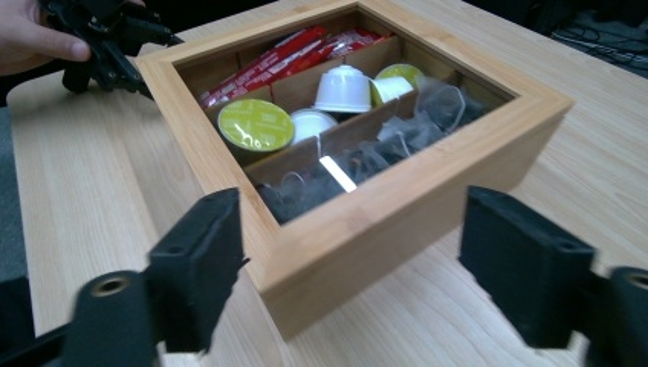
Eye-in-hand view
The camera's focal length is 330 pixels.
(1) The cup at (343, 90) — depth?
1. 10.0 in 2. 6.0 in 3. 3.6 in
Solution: 1
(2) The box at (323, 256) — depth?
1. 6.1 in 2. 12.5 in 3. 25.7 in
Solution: 1
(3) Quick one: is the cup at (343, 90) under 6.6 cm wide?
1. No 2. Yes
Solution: 2
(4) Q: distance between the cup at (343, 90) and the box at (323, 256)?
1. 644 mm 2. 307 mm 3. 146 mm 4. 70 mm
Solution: 3
